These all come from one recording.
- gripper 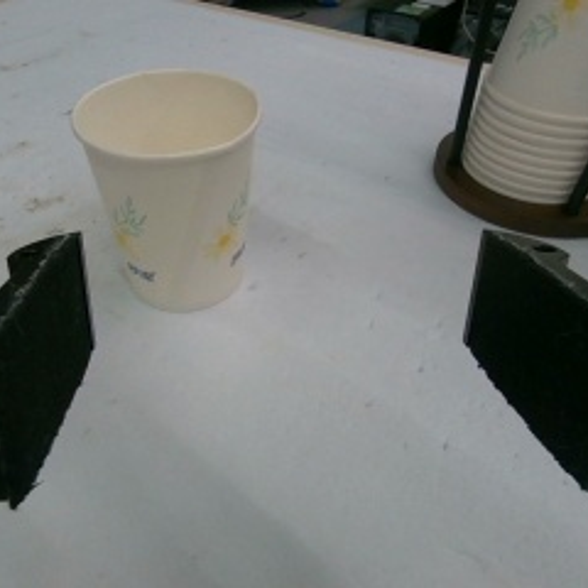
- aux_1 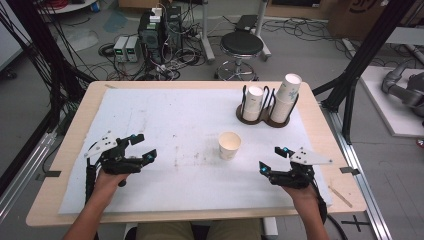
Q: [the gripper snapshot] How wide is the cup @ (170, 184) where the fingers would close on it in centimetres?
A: 5.7
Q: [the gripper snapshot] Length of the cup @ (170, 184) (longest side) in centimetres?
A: 9.6
